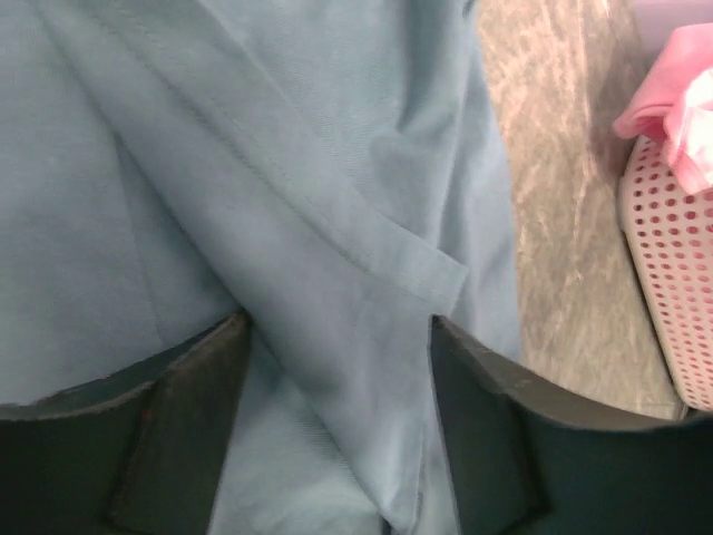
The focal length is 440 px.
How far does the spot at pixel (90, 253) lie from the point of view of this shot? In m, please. 0.125 metres
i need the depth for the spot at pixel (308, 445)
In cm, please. 16.7 centimetres
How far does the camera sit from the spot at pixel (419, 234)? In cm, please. 20.1 centimetres
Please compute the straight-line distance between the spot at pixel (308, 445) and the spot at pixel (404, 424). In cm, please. 5.1 centimetres
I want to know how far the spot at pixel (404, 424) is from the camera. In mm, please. 198 millimetres
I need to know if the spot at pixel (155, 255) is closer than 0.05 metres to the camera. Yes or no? No
